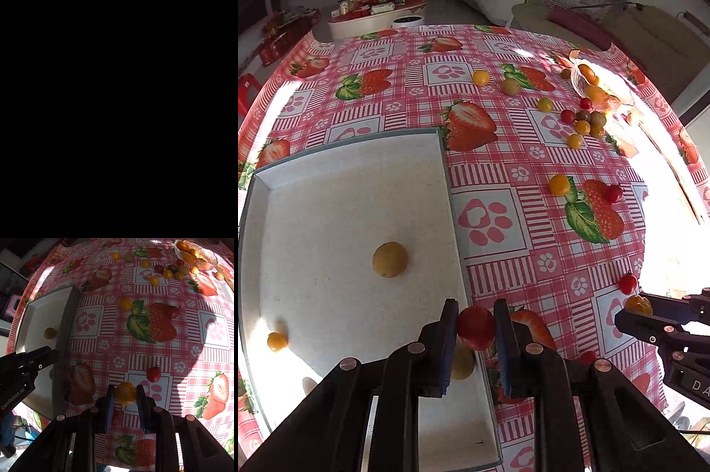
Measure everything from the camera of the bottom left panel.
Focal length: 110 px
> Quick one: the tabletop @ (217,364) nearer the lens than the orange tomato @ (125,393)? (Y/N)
N
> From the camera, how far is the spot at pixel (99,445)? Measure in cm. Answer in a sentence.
The spot at pixel (99,445) lies at roughly 16.2 cm from the camera.
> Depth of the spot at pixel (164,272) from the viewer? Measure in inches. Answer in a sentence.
From where the picture was taken, the spot at pixel (164,272) is about 6.6 in away.
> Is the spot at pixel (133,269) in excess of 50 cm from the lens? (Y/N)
N
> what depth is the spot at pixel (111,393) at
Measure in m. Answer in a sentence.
The distance between the lens and the spot at pixel (111,393) is 0.102 m.
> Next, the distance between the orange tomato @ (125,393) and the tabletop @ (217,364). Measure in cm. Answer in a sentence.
Going straight from the orange tomato @ (125,393) to the tabletop @ (217,364) covers 16.6 cm.
